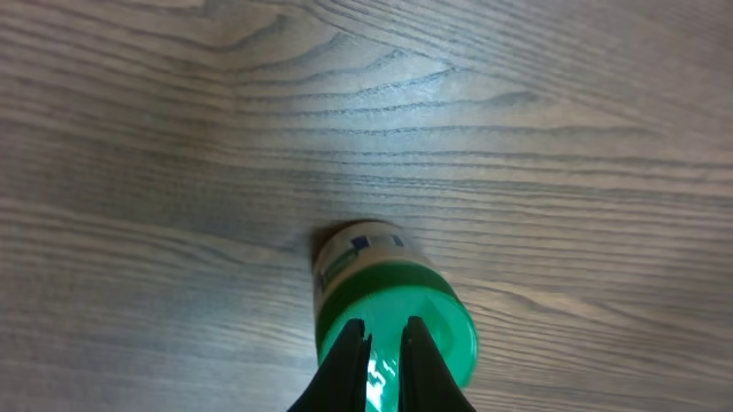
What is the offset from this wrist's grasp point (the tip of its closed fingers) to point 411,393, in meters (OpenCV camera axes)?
(0.009, 0.002, -0.024)

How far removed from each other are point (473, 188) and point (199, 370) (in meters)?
0.200

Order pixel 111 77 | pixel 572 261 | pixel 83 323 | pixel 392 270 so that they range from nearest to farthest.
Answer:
pixel 392 270 < pixel 111 77 < pixel 83 323 < pixel 572 261

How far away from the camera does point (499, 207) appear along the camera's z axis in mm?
230

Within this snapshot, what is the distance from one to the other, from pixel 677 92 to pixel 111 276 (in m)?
0.353

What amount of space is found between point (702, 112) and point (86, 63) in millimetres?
355

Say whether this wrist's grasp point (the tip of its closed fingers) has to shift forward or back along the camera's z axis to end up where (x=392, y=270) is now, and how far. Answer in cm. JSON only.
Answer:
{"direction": "forward", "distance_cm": 5.4}

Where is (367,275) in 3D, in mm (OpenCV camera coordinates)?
(0, 27, 150)

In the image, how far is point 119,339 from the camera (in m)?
0.213

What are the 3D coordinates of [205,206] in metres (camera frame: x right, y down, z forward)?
(-0.088, 0.000, 0.201)

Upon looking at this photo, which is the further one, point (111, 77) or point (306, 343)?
point (306, 343)

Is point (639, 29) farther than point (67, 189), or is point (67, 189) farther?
point (639, 29)

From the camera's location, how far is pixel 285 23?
185mm

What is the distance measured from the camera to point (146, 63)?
179 mm

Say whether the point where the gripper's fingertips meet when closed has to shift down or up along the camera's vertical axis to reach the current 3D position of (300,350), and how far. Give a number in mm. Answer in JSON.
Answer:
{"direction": "down", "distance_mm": 57}

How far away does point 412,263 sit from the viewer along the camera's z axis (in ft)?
0.517

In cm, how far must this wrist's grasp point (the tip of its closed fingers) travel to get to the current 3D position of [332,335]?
4.7

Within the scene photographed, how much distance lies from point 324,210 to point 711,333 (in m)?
0.318

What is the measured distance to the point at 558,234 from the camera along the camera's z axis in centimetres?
24.2

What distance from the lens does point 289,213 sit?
21.0 centimetres

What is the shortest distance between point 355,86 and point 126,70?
0.112m

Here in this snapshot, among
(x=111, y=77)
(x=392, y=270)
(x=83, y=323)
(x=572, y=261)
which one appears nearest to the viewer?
(x=392, y=270)

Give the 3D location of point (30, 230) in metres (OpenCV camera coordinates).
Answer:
(-0.174, 0.012, 0.190)

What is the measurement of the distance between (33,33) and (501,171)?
0.809 feet

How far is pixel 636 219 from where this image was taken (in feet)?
0.818

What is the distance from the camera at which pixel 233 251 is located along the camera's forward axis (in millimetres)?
210

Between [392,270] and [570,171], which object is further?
[570,171]
